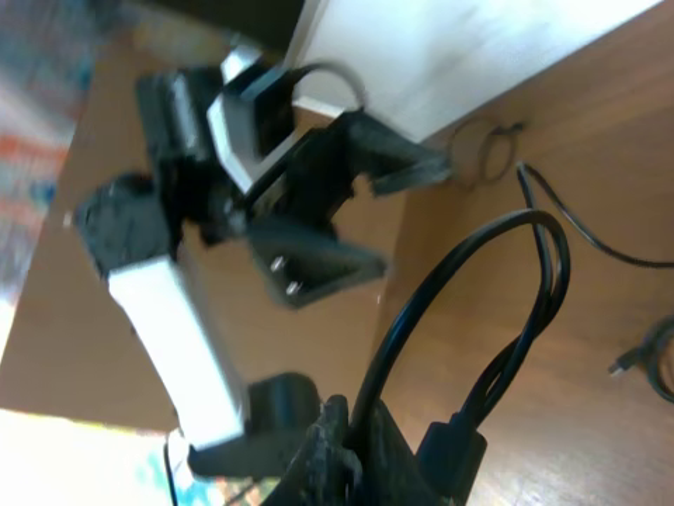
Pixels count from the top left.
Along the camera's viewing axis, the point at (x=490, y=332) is 696mm out.
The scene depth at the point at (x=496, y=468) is 609mm.
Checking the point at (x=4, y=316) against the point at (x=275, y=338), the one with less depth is the point at (x=275, y=338).
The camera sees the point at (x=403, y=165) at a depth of 314mm.
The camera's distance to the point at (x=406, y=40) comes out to 767mm.
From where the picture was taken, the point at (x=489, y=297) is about 722mm away.
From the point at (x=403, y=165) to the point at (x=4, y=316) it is 2491mm.
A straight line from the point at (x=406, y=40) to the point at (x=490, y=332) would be 505mm long.
